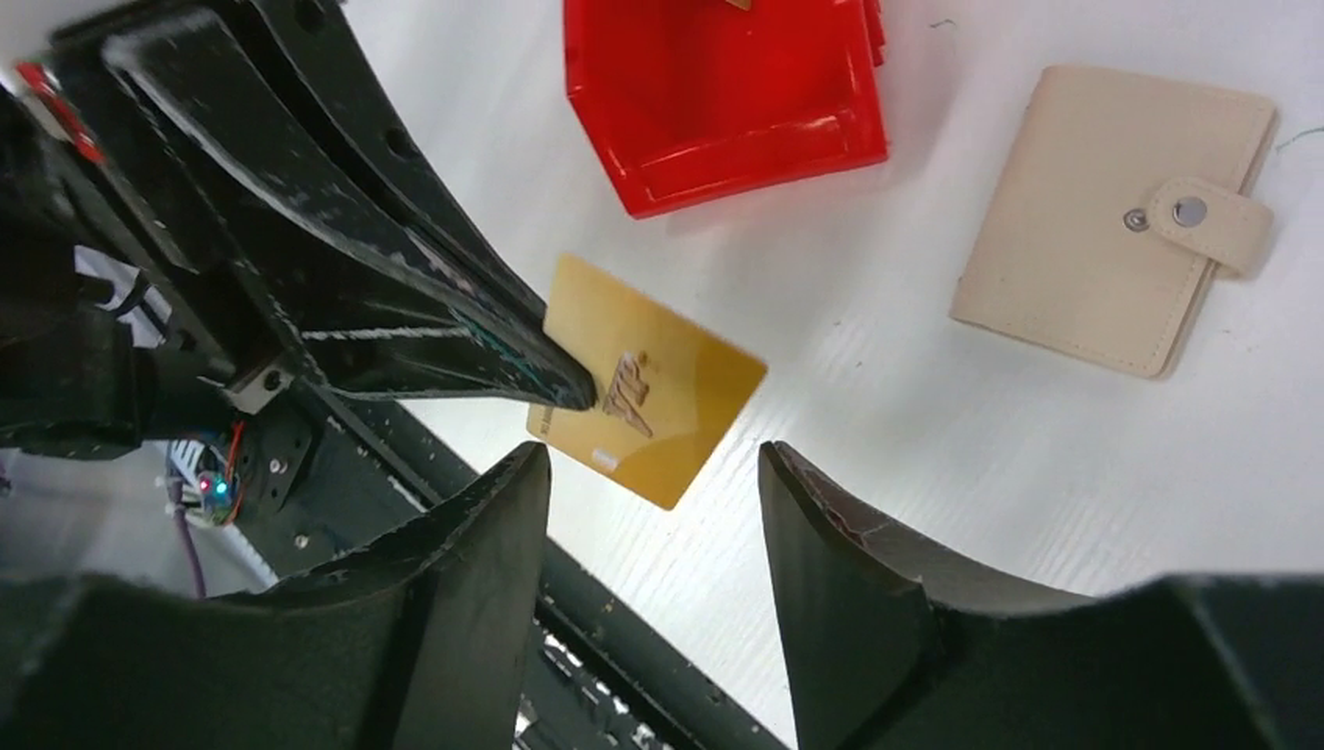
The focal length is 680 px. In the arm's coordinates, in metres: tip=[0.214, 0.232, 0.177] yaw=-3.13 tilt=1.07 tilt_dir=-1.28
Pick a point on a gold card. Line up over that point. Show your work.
Gold card: pixel (678, 378)
Going straight down, the gripper lands at: (706, 453)
Gap right in the image ≈ -0.001 m
Gap up in the image ≈ 0.018 m
Image right, in the arm's axes = (cos(yaw), sin(yaw)) = (cos(-3.13), sin(-3.13)) = (-1.000, -0.012)
Image up, in the arm's axes = (-sin(yaw), cos(yaw)) = (0.012, -1.000)
Move = gap right × image right + gap up × image up = -0.001 × (-1.000, -0.012) + 0.018 × (0.012, -1.000) = (0.001, -0.018) m
Goal = tip + move = (0.214, 0.232) + (0.001, -0.018) = (0.215, 0.214) m
Distance to move = √(0.001² + (-0.018)²) = 0.018 m
Lined up to begin with (within 0.02 m)? 0.018 < 0.02, so yes
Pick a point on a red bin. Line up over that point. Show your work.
Red bin: pixel (723, 94)
Going straight down, the gripper lands at: (706, 453)
Gap right in the image ≈ -0.045 m, ignoring height (the point only appears right of the landing spot because of the viewpoint)
Gap up in the image ≈ 0.177 m
Image right, in the arm's axes = (cos(yaw), sin(yaw)) = (cos(-3.13), sin(-3.13)) = (-1.000, -0.012)
Image up, in the arm's axes = (-sin(yaw), cos(yaw)) = (0.012, -1.000)
Move = gap right × image right + gap up × image up = -0.045 × (-1.000, -0.012) + 0.177 × (0.012, -1.000) = (0.047, -0.176) m
Goal = tip + move = (0.214, 0.232) + (0.047, -0.176) = (0.261, 0.056) m
Distance to move = √(0.047² + (-0.176)²) = 0.182 m
Lined up to begin with (within 0.02 m)? 0.182 ≥ 0.02, so no
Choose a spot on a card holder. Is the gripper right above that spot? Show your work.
Card holder: pixel (1123, 214)
Going straight down, the gripper lands at: (706, 453)
Gap right in the image ≈ 0.114 m
Gap up in the image ≈ 0.086 m
Image right, in the arm's axes = (cos(yaw), sin(yaw)) = (cos(-3.13), sin(-3.13)) = (-1.000, -0.012)
Image up, in the arm's axes = (-sin(yaw), cos(yaw)) = (0.012, -1.000)
Move = gap right × image right + gap up × image up = 0.114 × (-1.000, -0.012) + 0.086 × (0.012, -1.000) = (-0.113, -0.087) m
Goal = tip + move = (0.214, 0.232) + (-0.113, -0.087) = (0.101, 0.145) m
Distance to move = √((-0.113)² + (-0.087)²) = 0.143 m
Lined up (within 0.02 m)? 0.143 ≥ 0.02, so no
